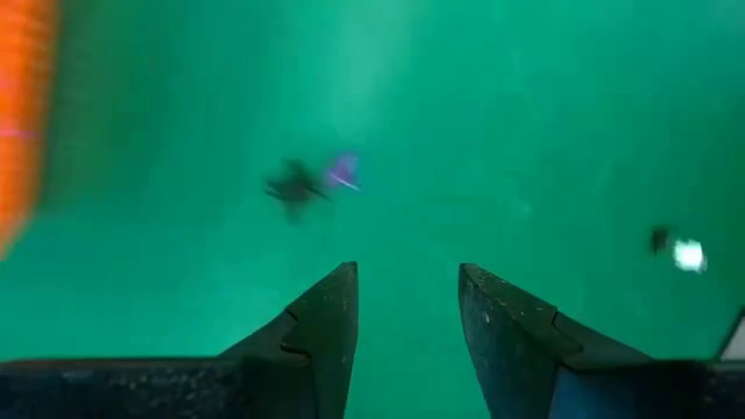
(1) Check whether the black spider at (292,185) sits less than 9 centimeters away from the jaw tips. Reply YES or NO.
Solution: NO
